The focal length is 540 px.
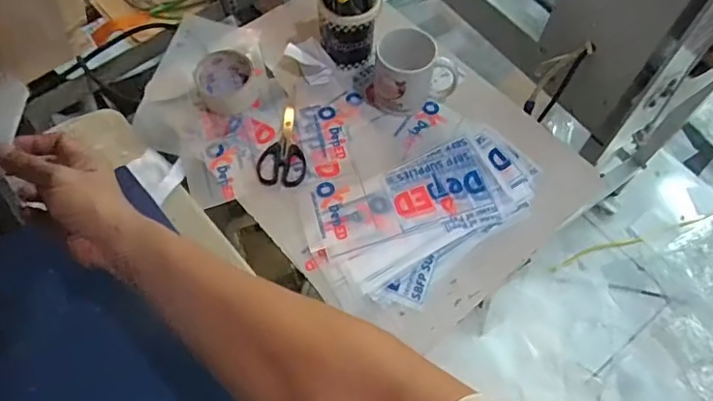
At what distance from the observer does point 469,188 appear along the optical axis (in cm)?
69.8

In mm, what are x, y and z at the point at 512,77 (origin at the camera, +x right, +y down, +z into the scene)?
(346, -271, 1191)

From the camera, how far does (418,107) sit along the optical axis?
770mm

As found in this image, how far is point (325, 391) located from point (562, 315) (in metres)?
1.219

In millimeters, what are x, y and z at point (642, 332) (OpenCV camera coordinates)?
(725, 335, 1363)

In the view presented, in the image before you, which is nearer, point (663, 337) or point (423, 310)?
point (423, 310)

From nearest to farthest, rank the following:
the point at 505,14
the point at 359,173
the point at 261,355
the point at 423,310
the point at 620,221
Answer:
the point at 261,355 < the point at 423,310 < the point at 359,173 < the point at 505,14 < the point at 620,221

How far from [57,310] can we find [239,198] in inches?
10.08

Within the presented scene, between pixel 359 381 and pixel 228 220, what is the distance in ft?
1.372

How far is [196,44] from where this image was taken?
80.0 centimetres

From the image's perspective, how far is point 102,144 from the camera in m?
0.733

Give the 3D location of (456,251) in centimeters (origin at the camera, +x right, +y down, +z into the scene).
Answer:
(12.5, 6.3, 67.0)

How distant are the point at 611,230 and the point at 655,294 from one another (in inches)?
8.00

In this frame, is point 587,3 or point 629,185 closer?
point 587,3

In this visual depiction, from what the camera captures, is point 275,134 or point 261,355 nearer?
point 261,355

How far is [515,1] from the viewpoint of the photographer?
91.2cm

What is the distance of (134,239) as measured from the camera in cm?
39.3

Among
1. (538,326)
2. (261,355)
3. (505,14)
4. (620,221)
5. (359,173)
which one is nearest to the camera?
(261,355)

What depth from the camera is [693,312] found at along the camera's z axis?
1.359 meters

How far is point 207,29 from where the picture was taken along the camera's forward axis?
0.818 metres

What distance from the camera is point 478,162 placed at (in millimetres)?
711

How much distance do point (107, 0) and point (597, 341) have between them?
131.5 centimetres

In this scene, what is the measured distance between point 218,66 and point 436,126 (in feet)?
1.058
